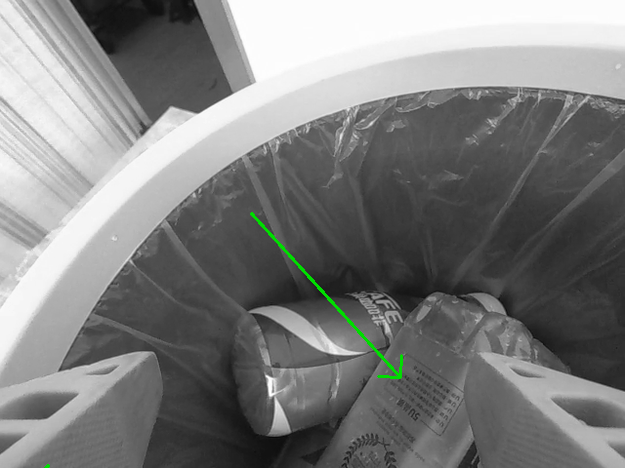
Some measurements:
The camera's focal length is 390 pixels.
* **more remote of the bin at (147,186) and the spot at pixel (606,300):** The spot at pixel (606,300).
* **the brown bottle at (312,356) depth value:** 162 millimetres.
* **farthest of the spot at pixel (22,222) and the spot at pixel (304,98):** The spot at pixel (22,222).
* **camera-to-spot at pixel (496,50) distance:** 136 millimetres.
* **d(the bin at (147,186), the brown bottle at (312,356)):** 94 millimetres.
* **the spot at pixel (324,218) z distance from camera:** 187 millimetres.
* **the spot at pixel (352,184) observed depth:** 178 millimetres.
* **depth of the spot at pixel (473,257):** 212 millimetres.
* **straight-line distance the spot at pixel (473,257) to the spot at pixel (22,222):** 653 millimetres.
